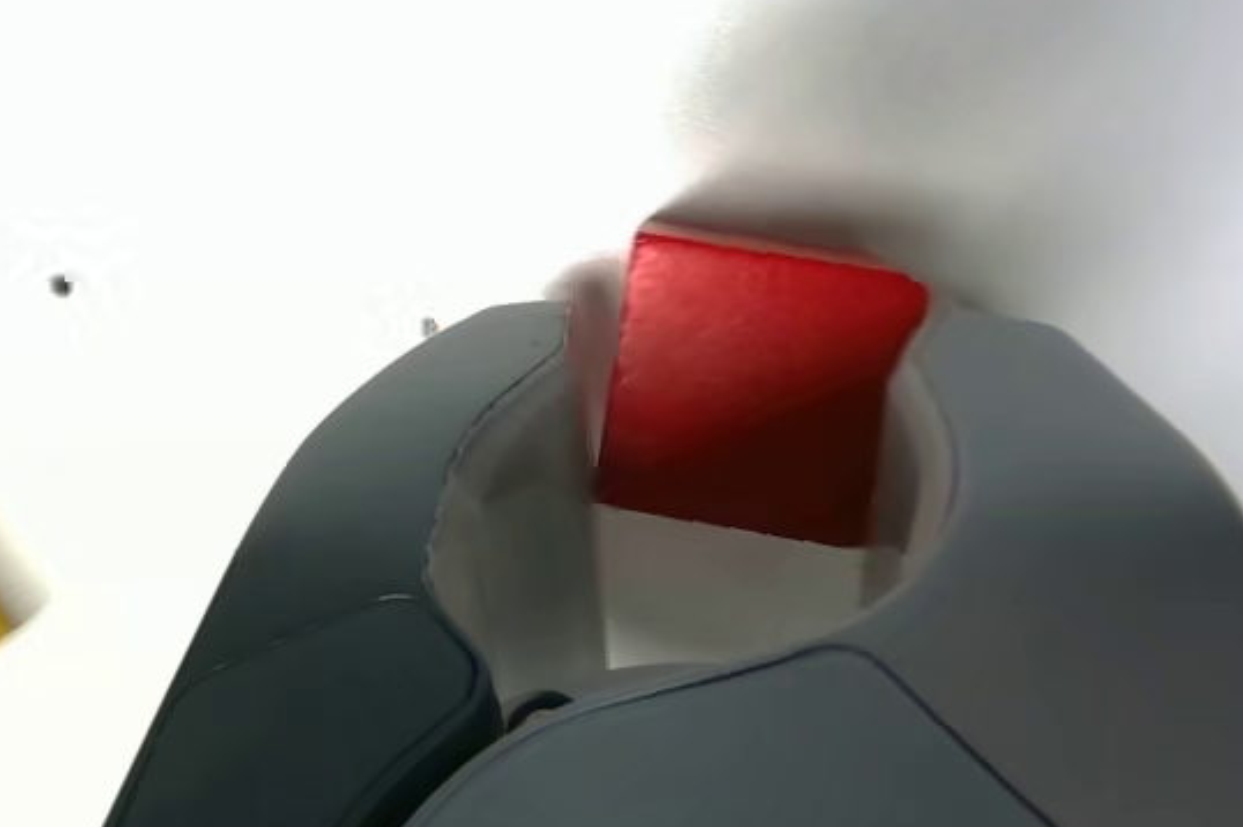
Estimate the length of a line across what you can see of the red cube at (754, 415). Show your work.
Physical size ≈ 3.8 cm
Endpoints: (734, 527), (784, 249)
Size in the image = √((784 - 734)² + (527 - 249)²) = 282 px
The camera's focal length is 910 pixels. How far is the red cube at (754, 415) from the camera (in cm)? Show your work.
Depth = focal length × physical size / size in the image = 910 × 3.8 / 282 = 12.3 cm
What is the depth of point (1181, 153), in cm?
14.7
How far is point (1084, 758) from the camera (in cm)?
5.5
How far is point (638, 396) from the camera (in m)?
0.122
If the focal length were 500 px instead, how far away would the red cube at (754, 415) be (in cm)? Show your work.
Depth = focal length × physical size / size in the image = 500 × 3.8 / 282 = 6.7 cm
